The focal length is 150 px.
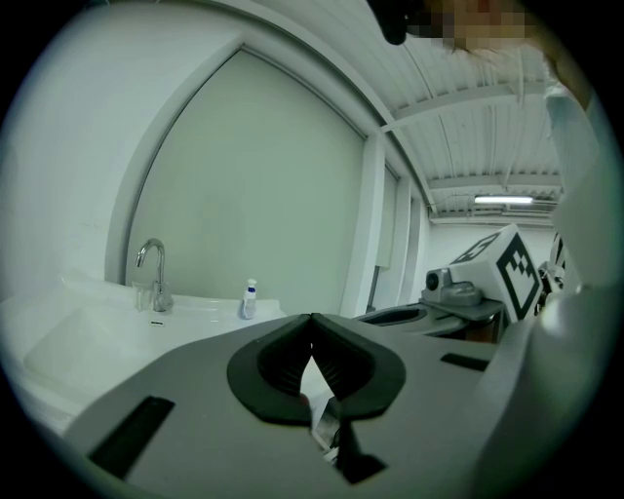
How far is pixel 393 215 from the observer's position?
198.8 centimetres

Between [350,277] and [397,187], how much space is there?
70.78 inches

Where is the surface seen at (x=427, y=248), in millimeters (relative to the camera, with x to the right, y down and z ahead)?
(2953, 12, 3132)

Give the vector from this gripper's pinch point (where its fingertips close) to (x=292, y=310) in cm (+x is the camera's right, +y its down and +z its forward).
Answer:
(-12.9, 38.9, 87.2)

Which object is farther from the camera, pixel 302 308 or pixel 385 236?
pixel 385 236

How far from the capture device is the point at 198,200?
594mm

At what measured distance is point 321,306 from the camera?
45.53 inches

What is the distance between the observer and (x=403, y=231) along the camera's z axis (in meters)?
1.94

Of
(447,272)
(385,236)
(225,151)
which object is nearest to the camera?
(447,272)

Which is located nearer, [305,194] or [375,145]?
[305,194]

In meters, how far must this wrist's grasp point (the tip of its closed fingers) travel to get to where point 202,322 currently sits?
0.56

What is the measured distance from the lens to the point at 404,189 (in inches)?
79.32

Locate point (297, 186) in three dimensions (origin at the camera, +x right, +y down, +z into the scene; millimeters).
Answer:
(-83, -411, 946)

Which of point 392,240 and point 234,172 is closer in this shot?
point 234,172

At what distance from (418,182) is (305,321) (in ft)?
11.07

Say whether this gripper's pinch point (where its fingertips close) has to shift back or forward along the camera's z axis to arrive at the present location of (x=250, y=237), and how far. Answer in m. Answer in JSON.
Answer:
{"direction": "forward", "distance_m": 0.662}

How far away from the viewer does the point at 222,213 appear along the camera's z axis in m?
0.67

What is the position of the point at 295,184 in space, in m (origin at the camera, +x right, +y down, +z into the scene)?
(-0.095, -0.422, 0.936)

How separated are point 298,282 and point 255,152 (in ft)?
2.86

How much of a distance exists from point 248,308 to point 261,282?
0.30m

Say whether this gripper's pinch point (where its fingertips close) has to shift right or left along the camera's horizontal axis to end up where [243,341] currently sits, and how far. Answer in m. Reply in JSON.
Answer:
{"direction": "left", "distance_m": 0.044}

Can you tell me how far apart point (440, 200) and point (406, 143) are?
2.21m

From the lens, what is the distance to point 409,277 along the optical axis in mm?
2416

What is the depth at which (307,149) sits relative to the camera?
3.200 feet

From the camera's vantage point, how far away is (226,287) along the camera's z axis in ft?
2.31

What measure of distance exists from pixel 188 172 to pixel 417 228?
10.773ft

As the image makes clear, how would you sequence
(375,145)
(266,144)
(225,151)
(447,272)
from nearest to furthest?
(447,272) < (225,151) < (266,144) < (375,145)
